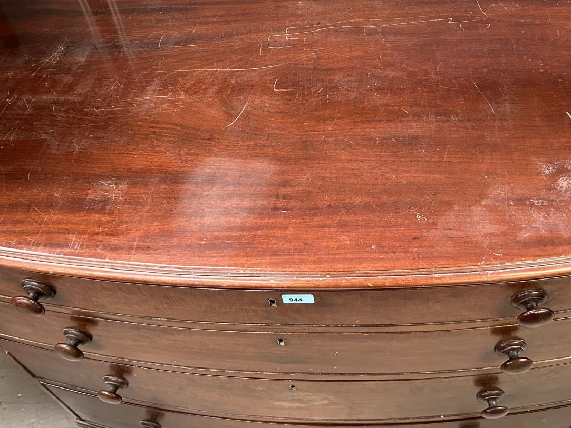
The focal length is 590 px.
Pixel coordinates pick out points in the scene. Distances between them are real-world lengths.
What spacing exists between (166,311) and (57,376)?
0.47 meters

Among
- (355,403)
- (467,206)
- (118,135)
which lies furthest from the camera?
(355,403)

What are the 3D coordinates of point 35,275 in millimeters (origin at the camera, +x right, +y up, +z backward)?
(-338, -82, -821)

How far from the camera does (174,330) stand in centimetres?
93

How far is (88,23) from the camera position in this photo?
1.06 m

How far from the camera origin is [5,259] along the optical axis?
79cm

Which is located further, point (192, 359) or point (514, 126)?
point (192, 359)

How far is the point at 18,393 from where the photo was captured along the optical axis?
1.68 meters

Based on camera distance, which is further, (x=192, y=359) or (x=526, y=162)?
(x=192, y=359)

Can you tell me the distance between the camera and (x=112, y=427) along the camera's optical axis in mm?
1411

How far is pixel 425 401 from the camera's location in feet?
3.53

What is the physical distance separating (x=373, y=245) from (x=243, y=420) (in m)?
0.63

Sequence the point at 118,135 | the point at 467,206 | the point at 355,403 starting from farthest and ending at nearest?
the point at 355,403 > the point at 118,135 > the point at 467,206

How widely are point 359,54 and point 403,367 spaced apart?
513 mm

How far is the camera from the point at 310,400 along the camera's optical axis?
1089mm

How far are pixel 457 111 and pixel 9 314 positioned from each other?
778 millimetres

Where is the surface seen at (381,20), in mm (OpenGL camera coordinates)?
(166, 332, -1001)

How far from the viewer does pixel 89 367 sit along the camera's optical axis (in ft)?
3.65

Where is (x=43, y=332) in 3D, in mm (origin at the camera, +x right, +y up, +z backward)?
(-406, -200, -1025)

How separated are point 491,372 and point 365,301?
0.34 metres

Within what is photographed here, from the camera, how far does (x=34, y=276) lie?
830 mm

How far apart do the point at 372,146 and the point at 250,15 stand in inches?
14.9
